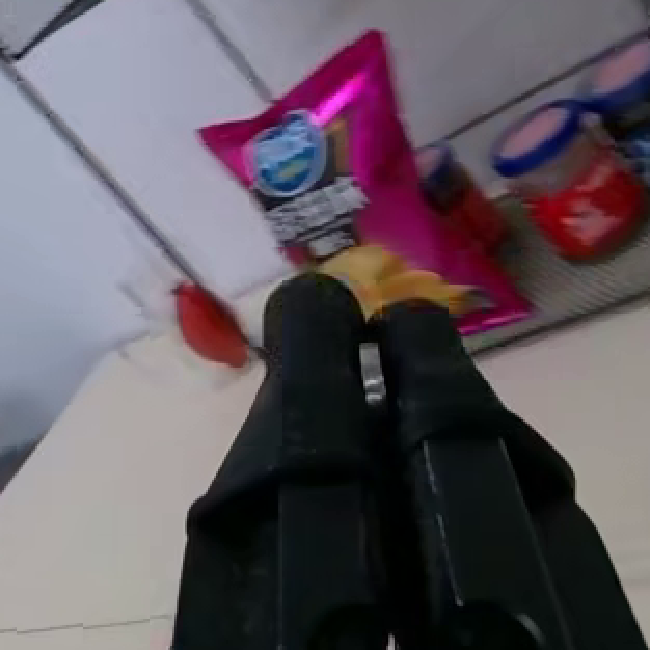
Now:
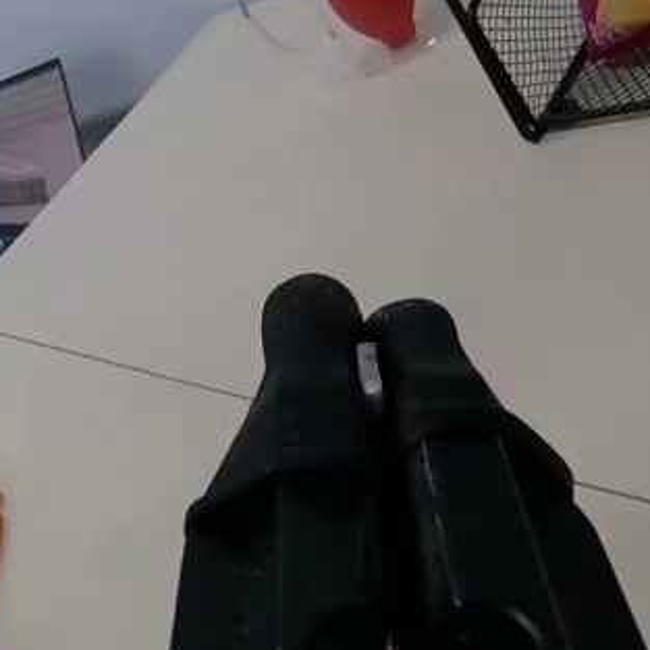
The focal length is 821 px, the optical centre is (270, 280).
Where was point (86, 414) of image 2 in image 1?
out of view
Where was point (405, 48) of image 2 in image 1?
[244, 366]
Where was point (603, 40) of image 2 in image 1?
hidden
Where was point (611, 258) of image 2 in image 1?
hidden
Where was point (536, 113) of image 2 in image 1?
hidden
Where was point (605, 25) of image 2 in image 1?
hidden
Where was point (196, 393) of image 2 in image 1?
[117, 628]
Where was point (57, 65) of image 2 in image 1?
out of view
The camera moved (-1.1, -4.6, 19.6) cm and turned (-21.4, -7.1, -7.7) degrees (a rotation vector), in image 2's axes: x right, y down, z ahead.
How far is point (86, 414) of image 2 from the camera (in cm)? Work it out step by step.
In image 1: out of view, so can't triangulate
Depth: about 42.0 cm
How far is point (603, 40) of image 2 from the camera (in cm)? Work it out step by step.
In image 1: hidden, so can't triangulate
Depth: about 33.3 cm
